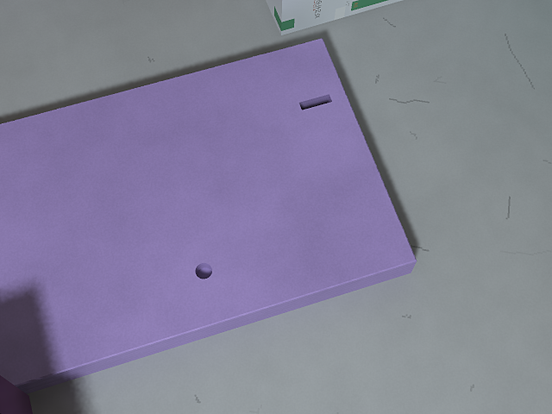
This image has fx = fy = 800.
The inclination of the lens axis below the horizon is 66°.
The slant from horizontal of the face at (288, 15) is 90°.
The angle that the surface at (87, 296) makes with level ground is 0°.
